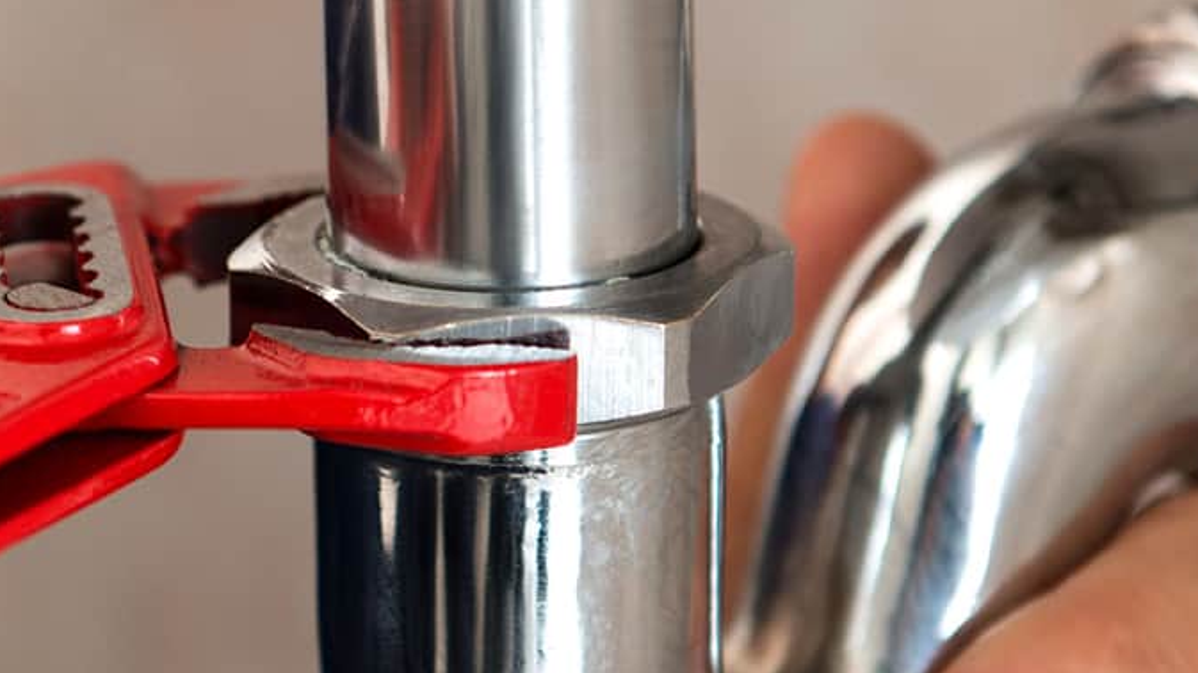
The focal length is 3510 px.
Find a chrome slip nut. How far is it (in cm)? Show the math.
Position in the image: (593, 319)
Edges: (234, 289), (787, 324)
Size in pixels = sqrt((787 - 234)^2 + (324 - 289)^2) = 554 px
True size ≈ 4.8 cm
Distance from the camera = focal length * true size / size in pixels = 3510 * 4.8 / 554 = 30.4 cm
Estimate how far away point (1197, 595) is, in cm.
38.0
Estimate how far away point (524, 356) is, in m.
0.29
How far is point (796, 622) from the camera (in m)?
0.37
